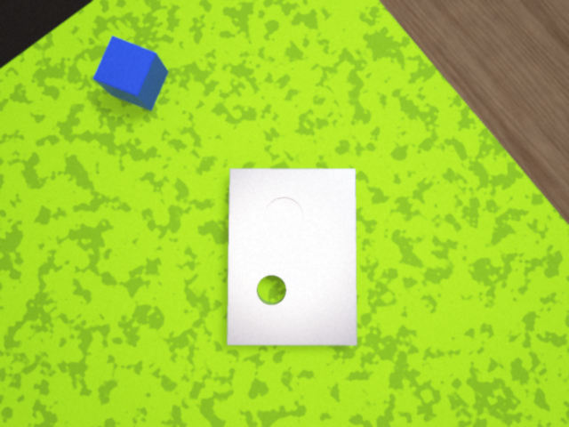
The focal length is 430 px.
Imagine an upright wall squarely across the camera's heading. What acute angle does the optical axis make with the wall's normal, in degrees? 85
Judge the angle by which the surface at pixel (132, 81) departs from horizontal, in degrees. 0
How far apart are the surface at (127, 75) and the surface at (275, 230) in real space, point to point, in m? 0.126
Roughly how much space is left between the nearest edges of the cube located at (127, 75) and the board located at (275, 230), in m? 0.066
